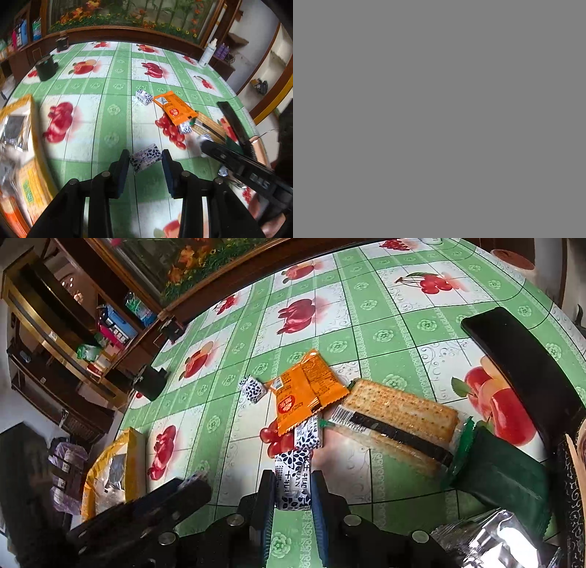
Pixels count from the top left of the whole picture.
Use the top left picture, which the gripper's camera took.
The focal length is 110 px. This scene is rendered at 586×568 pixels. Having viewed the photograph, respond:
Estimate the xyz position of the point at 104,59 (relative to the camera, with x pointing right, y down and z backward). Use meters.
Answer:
(-0.130, -0.198, -0.295)

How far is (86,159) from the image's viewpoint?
0.463ft

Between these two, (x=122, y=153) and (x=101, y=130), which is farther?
(x=101, y=130)

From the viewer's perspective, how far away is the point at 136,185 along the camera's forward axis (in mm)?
140

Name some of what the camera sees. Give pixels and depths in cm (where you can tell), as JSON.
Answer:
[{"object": "small black-and-white patterned candy", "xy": [146, 160], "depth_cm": 12.6}, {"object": "yellow box", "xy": [35, 146]}, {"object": "white spray bottle", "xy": [207, 55], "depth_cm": 41.4}, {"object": "green fruit-print tablecloth", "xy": [113, 109], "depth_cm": 20.0}, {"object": "black cup", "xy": [46, 68]}]

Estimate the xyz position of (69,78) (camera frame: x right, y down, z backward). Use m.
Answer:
(-0.193, -0.112, -0.221)

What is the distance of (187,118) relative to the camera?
0.202 meters

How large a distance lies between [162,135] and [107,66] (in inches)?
9.57

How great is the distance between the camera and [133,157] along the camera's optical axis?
0.422 feet

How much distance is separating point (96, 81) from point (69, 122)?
121 mm

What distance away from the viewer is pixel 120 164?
9.1 centimetres

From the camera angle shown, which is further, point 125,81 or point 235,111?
point 235,111

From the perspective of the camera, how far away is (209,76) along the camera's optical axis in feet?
1.403

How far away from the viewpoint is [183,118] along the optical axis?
20.1 cm

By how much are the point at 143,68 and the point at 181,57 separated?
11.07 inches

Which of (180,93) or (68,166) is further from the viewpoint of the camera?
(180,93)

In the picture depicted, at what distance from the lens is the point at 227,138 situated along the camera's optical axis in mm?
222

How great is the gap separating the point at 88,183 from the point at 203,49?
1508 mm
